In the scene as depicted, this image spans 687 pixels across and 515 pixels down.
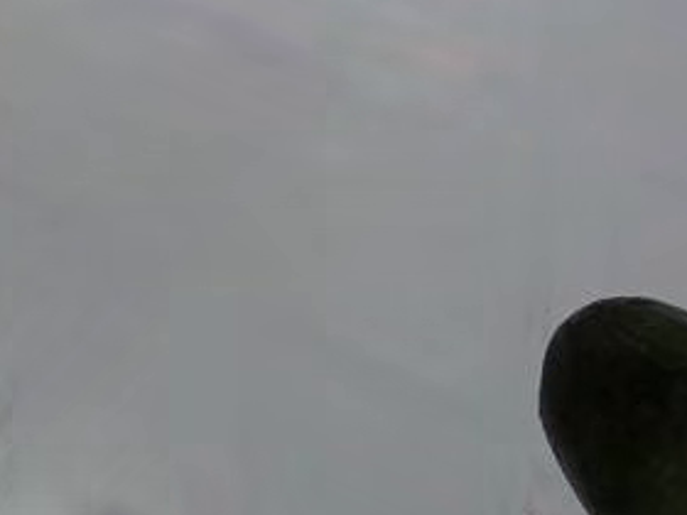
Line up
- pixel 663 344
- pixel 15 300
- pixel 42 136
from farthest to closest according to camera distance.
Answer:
1. pixel 42 136
2. pixel 15 300
3. pixel 663 344

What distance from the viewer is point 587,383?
10.1cm

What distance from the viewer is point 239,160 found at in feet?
1.114

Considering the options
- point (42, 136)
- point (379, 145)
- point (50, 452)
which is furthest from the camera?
point (379, 145)

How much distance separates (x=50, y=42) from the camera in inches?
15.69

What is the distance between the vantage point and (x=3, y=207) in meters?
0.272

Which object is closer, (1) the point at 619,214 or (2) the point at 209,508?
(2) the point at 209,508

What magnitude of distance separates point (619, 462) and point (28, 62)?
0.330 metres

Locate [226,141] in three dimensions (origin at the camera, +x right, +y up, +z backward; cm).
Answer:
(-4.2, 4.2, -35.2)

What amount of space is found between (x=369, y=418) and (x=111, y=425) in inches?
2.40

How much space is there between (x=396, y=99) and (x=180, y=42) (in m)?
0.098

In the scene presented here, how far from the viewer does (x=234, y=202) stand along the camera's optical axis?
0.311 m

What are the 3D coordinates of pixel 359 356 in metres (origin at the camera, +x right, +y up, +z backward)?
(0.003, -0.025, -0.254)

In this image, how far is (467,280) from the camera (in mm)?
306

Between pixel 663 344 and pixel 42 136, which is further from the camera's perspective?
pixel 42 136

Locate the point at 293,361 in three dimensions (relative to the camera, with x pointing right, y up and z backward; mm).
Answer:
(-13, -25, -244)

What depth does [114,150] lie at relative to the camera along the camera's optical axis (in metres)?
0.323

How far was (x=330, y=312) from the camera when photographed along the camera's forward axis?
0.268 m

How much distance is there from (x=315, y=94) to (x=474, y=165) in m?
0.075

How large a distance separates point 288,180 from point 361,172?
0.033m

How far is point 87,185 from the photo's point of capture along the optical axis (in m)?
0.297

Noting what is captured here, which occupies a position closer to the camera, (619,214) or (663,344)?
(663,344)
